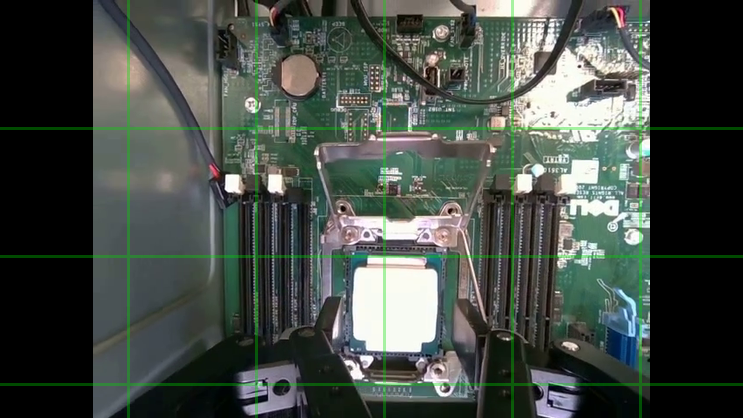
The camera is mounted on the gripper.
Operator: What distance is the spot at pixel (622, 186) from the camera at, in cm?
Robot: around 17.3 cm
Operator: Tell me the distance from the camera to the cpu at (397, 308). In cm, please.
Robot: around 17.3 cm
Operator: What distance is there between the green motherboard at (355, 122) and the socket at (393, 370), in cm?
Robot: around 13.1 cm
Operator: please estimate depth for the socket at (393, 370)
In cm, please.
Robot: around 18.0 cm
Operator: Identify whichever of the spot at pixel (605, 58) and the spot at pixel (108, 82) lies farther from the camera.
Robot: the spot at pixel (605, 58)
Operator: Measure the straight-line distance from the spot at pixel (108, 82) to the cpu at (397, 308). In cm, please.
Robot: around 14.7 cm
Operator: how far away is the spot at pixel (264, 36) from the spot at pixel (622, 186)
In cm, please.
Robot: around 19.8 cm
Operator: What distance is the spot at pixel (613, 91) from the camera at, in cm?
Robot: around 16.0 cm
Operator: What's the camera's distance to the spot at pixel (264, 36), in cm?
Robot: around 17.4 cm
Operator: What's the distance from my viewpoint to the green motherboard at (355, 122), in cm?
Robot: around 17.5 cm
